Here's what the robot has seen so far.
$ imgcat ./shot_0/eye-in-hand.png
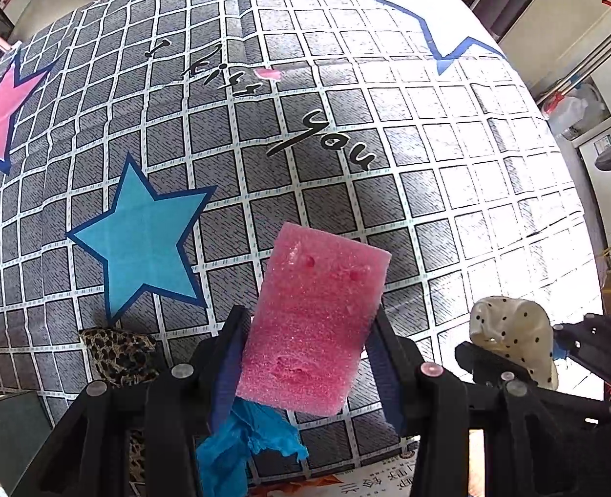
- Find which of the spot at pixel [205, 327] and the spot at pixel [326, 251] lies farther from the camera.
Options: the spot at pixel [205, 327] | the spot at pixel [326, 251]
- the spot at pixel [205, 327]
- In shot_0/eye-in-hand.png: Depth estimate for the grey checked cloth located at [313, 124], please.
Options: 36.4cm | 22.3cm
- 22.3cm
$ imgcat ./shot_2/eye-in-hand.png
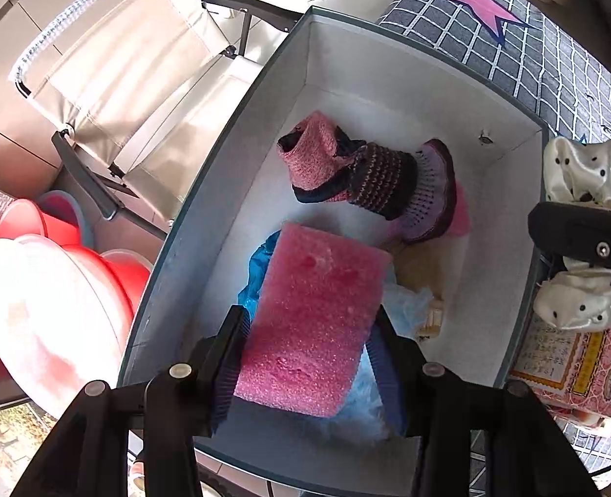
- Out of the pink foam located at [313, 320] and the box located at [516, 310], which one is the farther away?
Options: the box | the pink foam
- the box
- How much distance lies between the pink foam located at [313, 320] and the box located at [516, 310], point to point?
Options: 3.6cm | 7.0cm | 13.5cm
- 13.5cm
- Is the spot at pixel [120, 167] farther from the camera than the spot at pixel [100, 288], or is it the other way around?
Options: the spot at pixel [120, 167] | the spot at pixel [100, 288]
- the spot at pixel [120, 167]
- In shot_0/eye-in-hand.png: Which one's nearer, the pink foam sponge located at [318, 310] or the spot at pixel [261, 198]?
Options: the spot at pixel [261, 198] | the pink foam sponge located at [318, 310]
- the pink foam sponge located at [318, 310]
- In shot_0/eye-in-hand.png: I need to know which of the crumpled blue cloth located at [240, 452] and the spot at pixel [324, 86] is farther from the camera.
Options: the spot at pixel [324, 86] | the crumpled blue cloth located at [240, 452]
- the spot at pixel [324, 86]
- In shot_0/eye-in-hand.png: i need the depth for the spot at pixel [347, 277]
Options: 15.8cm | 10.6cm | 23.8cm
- 10.6cm
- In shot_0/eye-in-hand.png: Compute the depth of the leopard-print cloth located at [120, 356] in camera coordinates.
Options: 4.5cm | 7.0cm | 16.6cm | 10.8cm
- 16.6cm
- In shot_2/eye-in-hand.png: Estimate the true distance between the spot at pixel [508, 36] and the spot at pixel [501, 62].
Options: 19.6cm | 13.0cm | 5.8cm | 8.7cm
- 8.7cm
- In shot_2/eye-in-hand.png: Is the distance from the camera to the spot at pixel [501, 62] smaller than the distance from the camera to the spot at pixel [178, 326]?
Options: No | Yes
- No
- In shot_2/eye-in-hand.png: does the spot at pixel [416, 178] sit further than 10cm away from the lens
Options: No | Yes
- Yes
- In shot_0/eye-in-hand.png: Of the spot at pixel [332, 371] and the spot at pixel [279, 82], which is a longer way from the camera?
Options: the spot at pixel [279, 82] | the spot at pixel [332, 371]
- the spot at pixel [279, 82]
